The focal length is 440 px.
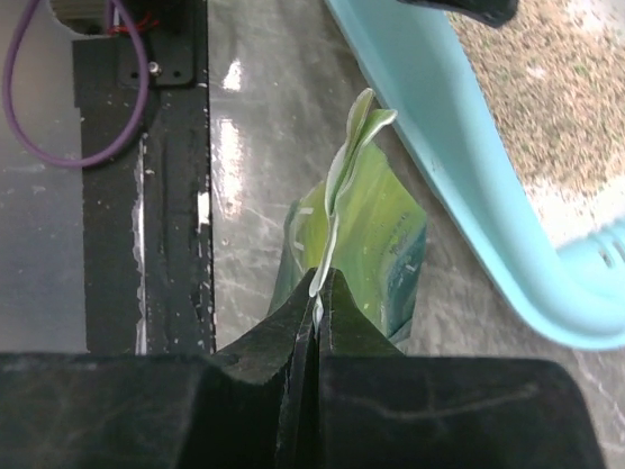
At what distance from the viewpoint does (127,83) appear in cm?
42.2

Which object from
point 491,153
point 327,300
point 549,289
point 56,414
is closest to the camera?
point 56,414

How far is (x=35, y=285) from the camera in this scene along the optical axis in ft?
1.39

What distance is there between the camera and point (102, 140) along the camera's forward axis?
0.42 meters

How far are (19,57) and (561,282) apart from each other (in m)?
0.51

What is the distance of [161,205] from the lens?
42.5 cm

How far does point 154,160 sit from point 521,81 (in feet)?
1.19

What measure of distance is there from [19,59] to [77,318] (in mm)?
252

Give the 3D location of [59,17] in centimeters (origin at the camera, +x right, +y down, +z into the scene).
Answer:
(-24.1, -20.7, 42.7)

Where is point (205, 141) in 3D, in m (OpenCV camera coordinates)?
(-0.102, -0.089, 0.427)

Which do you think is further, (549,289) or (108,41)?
(108,41)

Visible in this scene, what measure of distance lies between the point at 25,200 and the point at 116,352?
16.6 cm

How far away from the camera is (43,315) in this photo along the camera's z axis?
422 millimetres

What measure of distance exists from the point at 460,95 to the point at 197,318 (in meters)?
0.30

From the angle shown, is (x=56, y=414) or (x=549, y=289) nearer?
(x=56, y=414)

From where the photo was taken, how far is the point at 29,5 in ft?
1.40

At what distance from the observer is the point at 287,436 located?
2.34 inches

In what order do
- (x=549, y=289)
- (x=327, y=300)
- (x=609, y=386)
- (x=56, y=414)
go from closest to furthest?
(x=56, y=414) < (x=327, y=300) < (x=549, y=289) < (x=609, y=386)

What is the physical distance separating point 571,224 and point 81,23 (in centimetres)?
51.0

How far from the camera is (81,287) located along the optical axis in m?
0.42

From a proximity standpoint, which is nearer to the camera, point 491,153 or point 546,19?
point 491,153

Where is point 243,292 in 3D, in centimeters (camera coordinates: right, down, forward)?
(-6.5, 5.5, 42.3)

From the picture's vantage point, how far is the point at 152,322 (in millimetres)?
421
